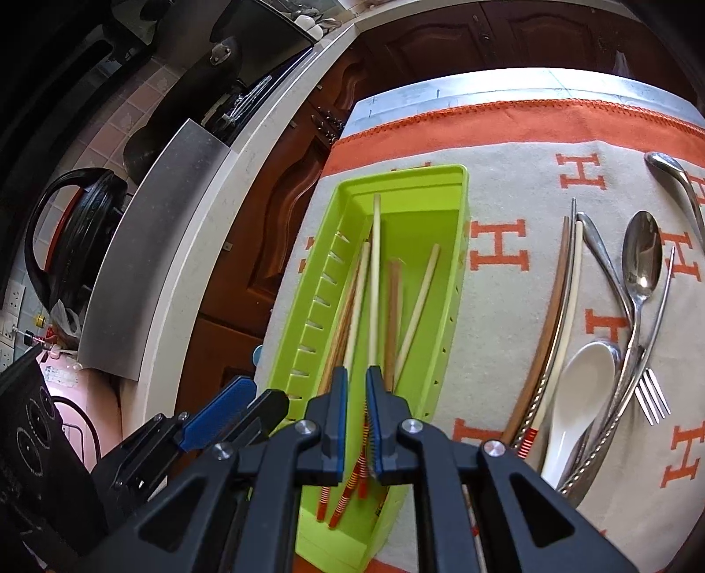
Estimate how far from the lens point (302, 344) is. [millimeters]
209 millimeters
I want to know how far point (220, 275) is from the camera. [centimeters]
30.7 centimeters
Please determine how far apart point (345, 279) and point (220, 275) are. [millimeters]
173 millimeters
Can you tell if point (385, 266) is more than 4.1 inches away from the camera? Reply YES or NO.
YES
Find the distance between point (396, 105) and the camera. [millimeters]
318 millimeters
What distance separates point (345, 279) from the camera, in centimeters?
24.0 centimeters
